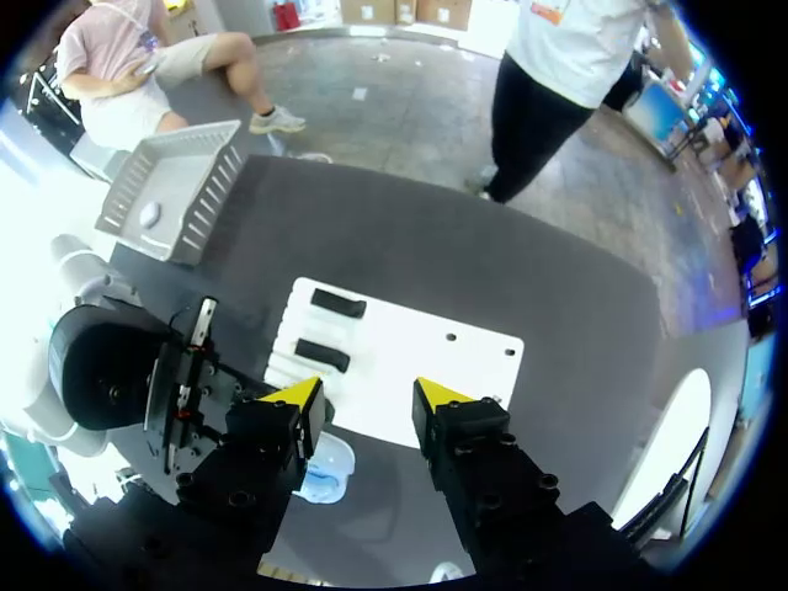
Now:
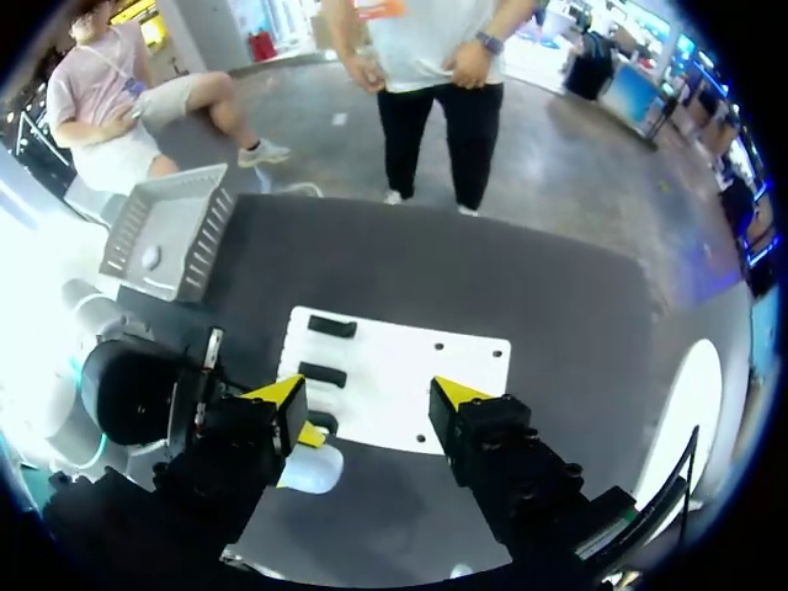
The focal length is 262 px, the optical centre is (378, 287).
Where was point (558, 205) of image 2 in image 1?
[571, 207]
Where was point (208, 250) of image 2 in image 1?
[211, 210]
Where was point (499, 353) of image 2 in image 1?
[512, 352]
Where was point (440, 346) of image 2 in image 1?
[452, 337]
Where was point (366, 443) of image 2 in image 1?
[359, 432]
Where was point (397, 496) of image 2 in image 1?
[387, 491]
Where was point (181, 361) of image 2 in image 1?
[165, 335]
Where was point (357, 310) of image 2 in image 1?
[366, 289]
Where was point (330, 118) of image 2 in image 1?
[350, 92]
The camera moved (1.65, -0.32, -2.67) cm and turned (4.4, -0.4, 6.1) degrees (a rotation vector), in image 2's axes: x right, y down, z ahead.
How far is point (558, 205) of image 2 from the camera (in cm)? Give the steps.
In image 1: (571, 207)
Lens distortion: too large to triangulate
Estimated depth ≈ 115.5 cm
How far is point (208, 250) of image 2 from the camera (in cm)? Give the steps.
In image 1: (211, 210)
Lens distortion: too large to triangulate
Estimated depth ≈ 36.0 cm
